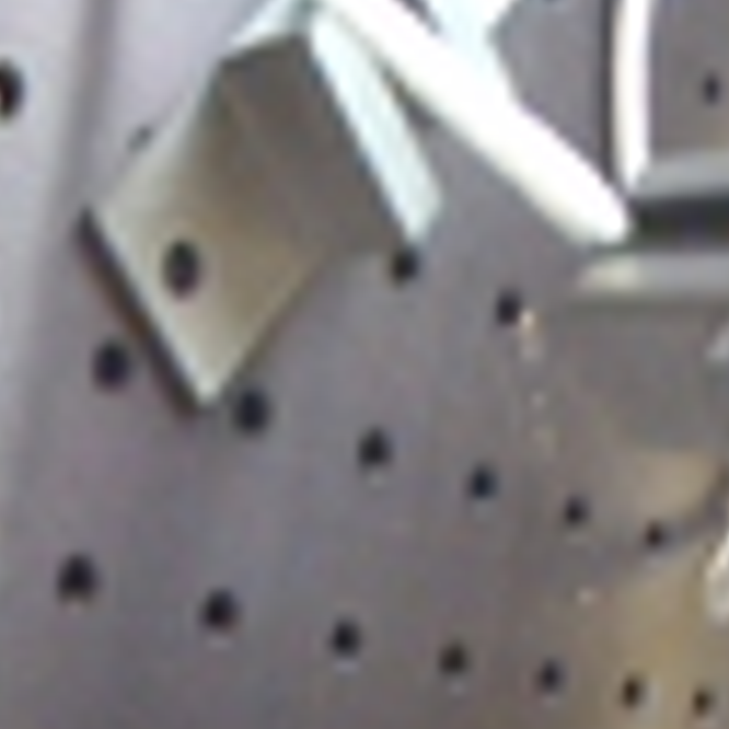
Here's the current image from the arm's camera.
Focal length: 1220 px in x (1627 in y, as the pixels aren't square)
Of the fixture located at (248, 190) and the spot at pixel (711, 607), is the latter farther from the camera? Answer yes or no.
yes

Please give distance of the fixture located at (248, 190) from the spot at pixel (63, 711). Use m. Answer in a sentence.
As the crow flies, the fixture located at (248, 190) to the spot at pixel (63, 711) is 0.066 metres.

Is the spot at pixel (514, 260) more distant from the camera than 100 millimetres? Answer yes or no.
yes

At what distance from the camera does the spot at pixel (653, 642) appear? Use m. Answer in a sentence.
Seen from the camera, the spot at pixel (653, 642) lies at a depth of 0.251 metres.

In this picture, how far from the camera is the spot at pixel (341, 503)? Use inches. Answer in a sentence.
The camera sees the spot at pixel (341, 503) at a depth of 8.0 inches.

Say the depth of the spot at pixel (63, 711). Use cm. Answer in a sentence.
Looking through the camera, the spot at pixel (63, 711) is about 17.6 centimetres away.

